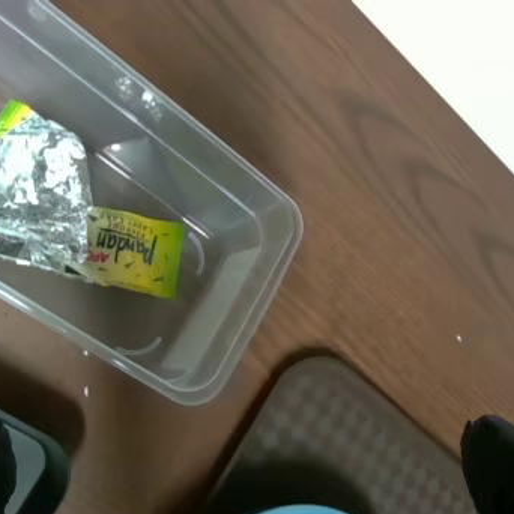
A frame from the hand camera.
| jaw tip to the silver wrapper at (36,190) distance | 9.8 in |
